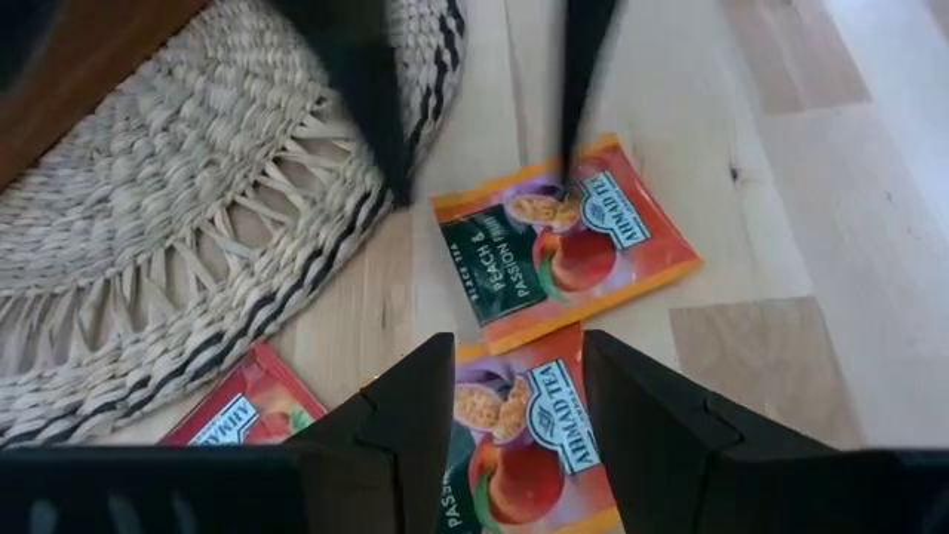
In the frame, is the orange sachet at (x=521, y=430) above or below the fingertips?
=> below
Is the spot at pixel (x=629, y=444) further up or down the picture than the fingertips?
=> down
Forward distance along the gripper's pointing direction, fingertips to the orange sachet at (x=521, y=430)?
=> about 2.5 cm
